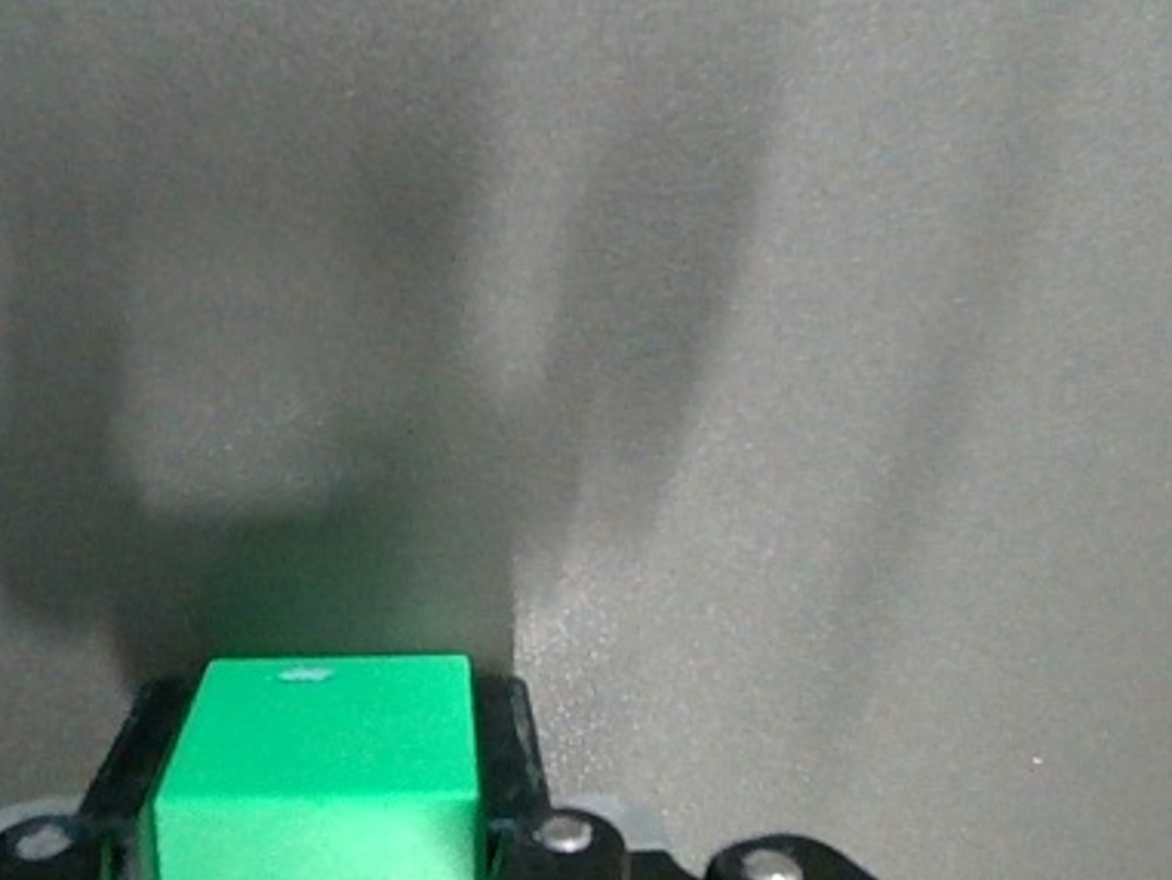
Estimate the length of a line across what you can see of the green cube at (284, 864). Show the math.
Actual size ≈ 3.3 cm
Edges: (158, 864), (478, 864)
Size in pixels = 478 - 158 = 320 px
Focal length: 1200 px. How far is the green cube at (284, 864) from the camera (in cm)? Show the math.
Depth = focal length * actual size / size in pixels = 1200 * 3.3 / 320 = 12.4 cm
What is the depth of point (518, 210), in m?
0.140
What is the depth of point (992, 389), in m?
0.150
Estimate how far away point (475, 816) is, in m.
0.122
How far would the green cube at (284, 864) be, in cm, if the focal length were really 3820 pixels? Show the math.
Depth = focal length * actual size / size in pixels = 3820 * 3.3 / 320 = 39.4 cm
